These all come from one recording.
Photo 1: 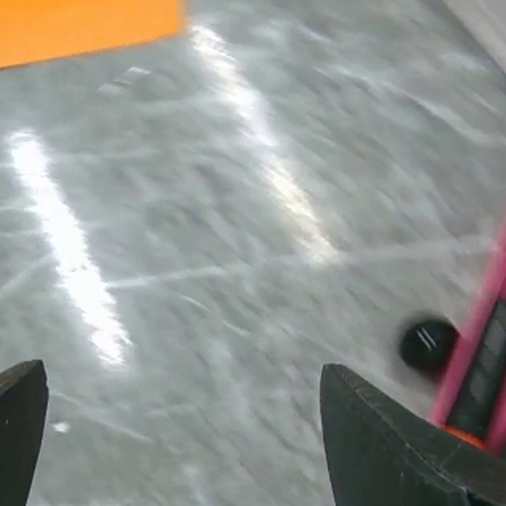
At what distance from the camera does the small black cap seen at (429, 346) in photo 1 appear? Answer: Roughly 30 cm from the viewpoint.
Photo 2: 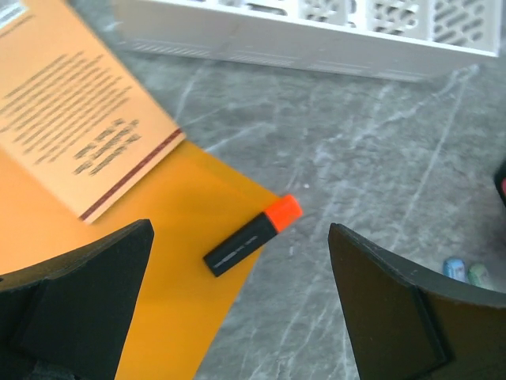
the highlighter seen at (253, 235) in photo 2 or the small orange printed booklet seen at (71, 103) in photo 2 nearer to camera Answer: Pretty sure it's the small orange printed booklet.
